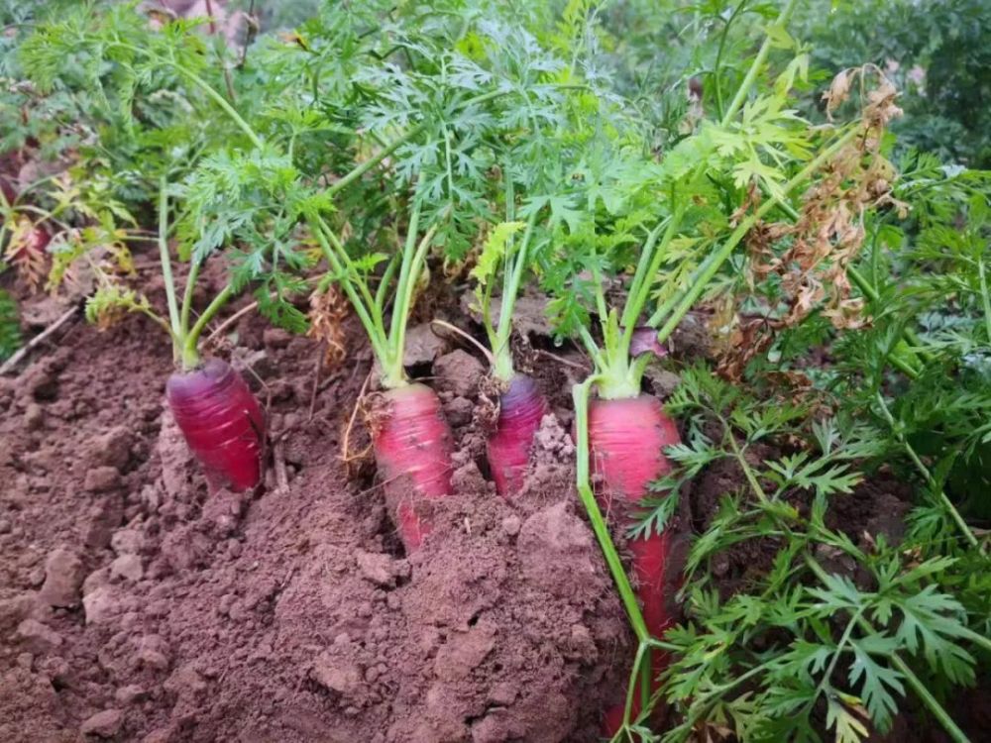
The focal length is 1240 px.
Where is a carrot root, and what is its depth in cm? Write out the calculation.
Pixel: (624, 487)
Edge pixels: (627, 398), (639, 710)
Apparent span = √((639 - 627)² + (710 - 398)²) = 312 px
Real span ≈ 16.0 cm
Distance from the camera = focal length · real span / apparent span = 1240 · 16.0 / 312 = 63.6 cm
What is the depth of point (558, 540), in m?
0.612
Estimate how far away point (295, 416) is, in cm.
75.9
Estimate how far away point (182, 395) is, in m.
0.727
